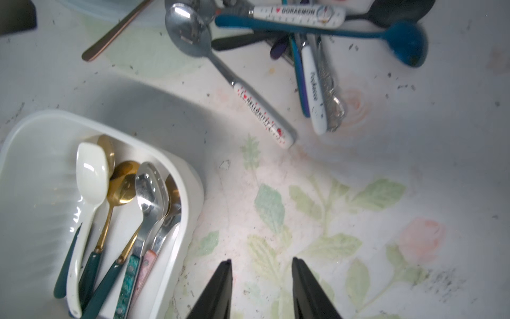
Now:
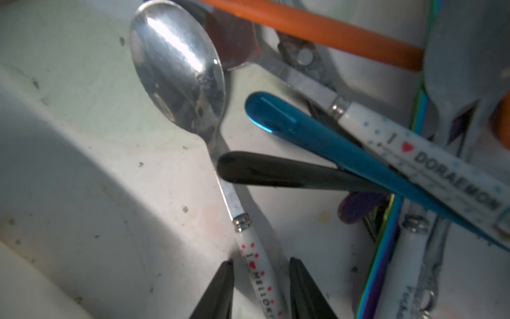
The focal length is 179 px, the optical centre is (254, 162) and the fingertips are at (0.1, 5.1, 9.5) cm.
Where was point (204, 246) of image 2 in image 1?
[222, 109]
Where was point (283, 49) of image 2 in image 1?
[225, 2]
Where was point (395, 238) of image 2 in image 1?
[300, 57]
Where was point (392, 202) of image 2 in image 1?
[291, 41]
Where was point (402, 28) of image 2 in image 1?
out of view
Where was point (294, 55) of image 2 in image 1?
[229, 2]
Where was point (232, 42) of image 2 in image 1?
[205, 11]
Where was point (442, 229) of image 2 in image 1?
[314, 40]
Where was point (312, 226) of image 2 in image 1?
[268, 77]
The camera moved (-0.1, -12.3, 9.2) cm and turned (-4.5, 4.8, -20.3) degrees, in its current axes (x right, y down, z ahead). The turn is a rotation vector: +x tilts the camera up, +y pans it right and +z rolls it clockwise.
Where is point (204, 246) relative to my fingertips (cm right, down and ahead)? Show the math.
In image 1: (222, 109)
Lens distortion: small
With the camera's turn undone = (222, 109) rotated by (4.5, -4.8, 20.3) degrees = (229, 82)
Parallax in y = 82 - 246 = -164 px
Pixels from centre = 82 - 162 = -80 px
Depth = (focal length × move down - pixels from centre × move ahead) / parallax = (179 × (-12.3) - (-80) × 9.2) / (-164) = (-2201.7 - (-736)) / (-164) = -1465.7 / (-164) = 8.9 cm
Right of the camera ≈ -2.5 cm
Down from the camera ≈ 3.9 cm
From the fingertips = (right, down, depth) - fingertips = (-2.5, 3.9, 8.9) - (0.1, 5.1, 9.5) = (-2.6, -1.2, -0.6) cm
Between the fingers? maybe
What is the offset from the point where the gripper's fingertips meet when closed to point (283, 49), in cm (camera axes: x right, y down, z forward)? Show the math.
In image 1: (225, 2)
Lens distortion: small, but non-square pixels can throw off triangulation
Estimated depth ≈ 7.6 cm
Right of the camera ≈ 1.2 cm
Down from the camera ≈ -4.5 cm
From the fingertips = (right, down, depth) - fingertips = (1.2, -4.5, 7.6) - (0.1, 5.1, 9.5) = (1.1, -9.6, -1.9) cm
Between the fingers? no
